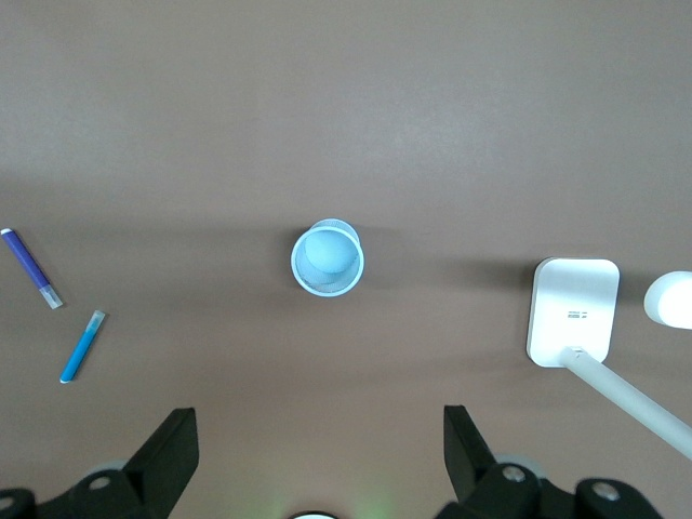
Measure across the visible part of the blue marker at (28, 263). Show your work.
True span ≈ 13.0 cm
Edge pixels: (5, 229), (57, 306)
Apparent span = √((57 - 5)² + (306 - 229)²) = 93 px
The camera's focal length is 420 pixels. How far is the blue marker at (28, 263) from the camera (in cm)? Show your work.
Distance from the camera = focal length · true span / apparent span = 420 · 13.0 / 93 = 58.7 cm
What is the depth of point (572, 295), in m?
0.600
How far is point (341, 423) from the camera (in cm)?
66.8
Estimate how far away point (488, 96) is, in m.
0.560
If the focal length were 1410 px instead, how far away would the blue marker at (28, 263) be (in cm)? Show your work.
Distance from the camera = focal length · true span / apparent span = 1410 · 13.0 / 93 = 197.1 cm
